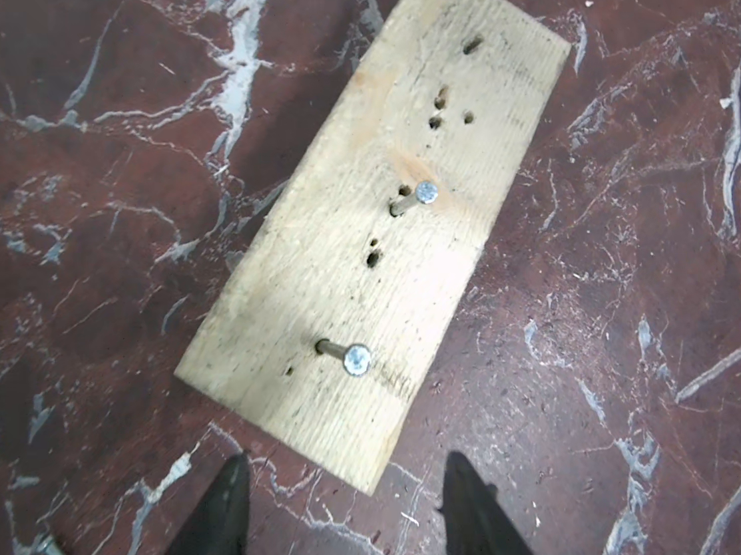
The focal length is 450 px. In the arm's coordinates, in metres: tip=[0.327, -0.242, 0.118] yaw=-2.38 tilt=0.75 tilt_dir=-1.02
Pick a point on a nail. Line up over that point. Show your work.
Nail: pixel (423, 195)
Where the gripper would land: (312, 423)
Error right in the picture ≈ 0.039 m
Error up in the picture ≈ 0.074 m
Picture right, in the arm's axes = (cos(yaw), sin(yaw)) = (cos(-2.38), sin(-2.38)) = (-0.724, -0.690)
Picture up, in the arm's axes = (-sin(yaw), cos(yaw)) = (0.690, -0.724)
Move = error right × picture right + error up × picture up = 0.039 × (-0.724, -0.690) + 0.074 × (0.690, -0.724) = (0.023, -0.080) m
New position = tip + move = (0.327, -0.242) + (0.023, -0.080) = (0.350, -0.322) m
Distance to move = √(0.023² + (-0.080)²) = 0.083 m
Already lined up (within 0.02 m)? 0.083 ≥ 0.02, so no
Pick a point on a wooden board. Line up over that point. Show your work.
Wooden board: pixel (459, 51)
Where the gripper would land: (312, 423)
Error right in the picture ≈ 0.063 m
Error up in the picture ≈ 0.142 m
Picture right, in the arm's axes = (cos(yaw), sin(yaw)) = (cos(-2.38), sin(-2.38)) = (-0.724, -0.690)
Picture up, in the arm's axes = (-sin(yaw), cos(yaw)) = (0.690, -0.724)
Move = error right × picture right + error up × picture up = 0.063 × (-0.724, -0.690) + 0.142 × (0.690, -0.724) = (0.052, -0.146) m
New position = tip + move = (0.327, -0.242) + (0.052, -0.146) = (0.379, -0.388) m
Distance to move = √(0.052² + (-0.146)²) = 0.155 m
Already lined up (within 0.02 m)? 0.155 ≥ 0.02, so no
